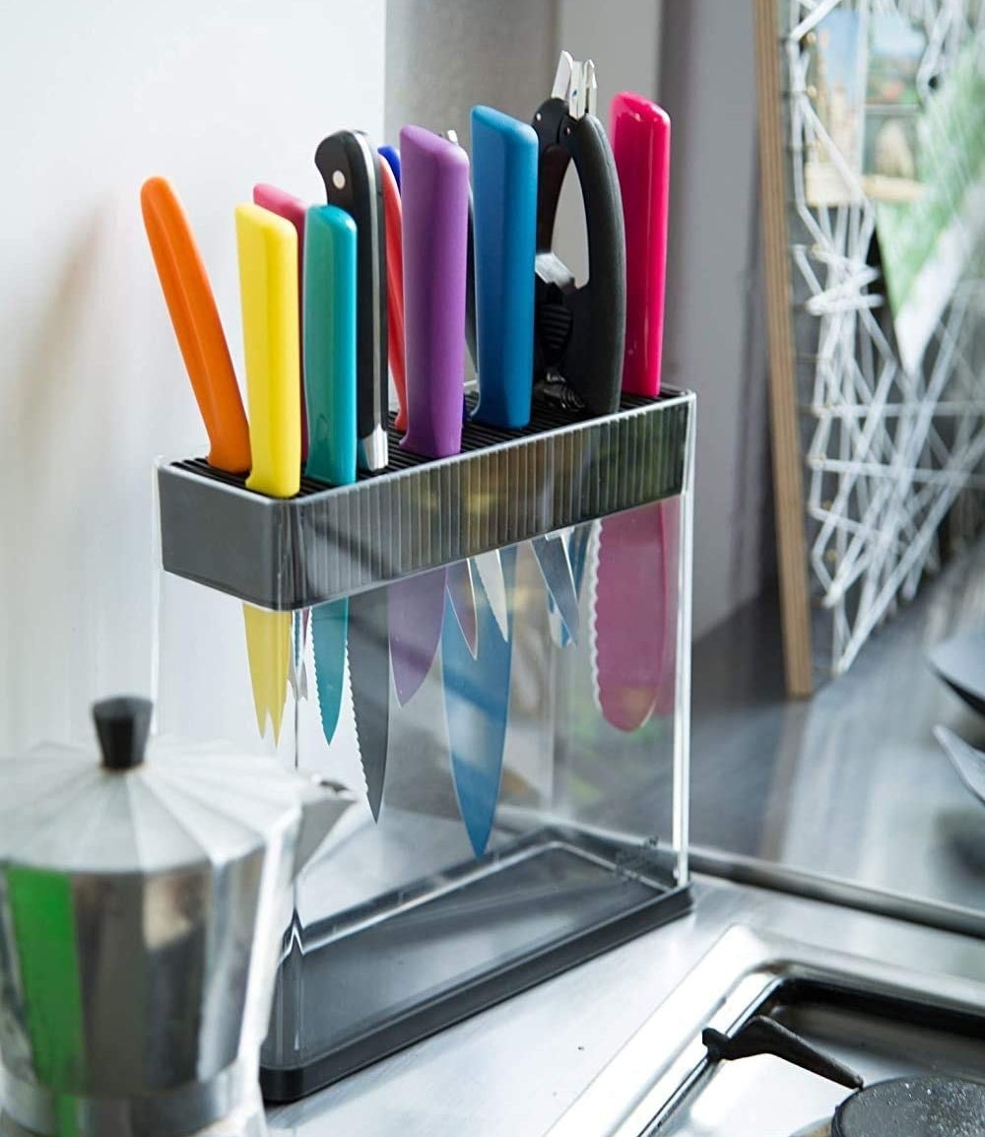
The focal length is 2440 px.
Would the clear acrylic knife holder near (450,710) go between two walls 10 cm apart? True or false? false
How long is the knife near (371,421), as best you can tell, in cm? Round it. about 26 cm
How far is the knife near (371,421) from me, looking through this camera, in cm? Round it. about 94 cm
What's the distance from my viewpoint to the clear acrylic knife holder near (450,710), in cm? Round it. about 101 cm
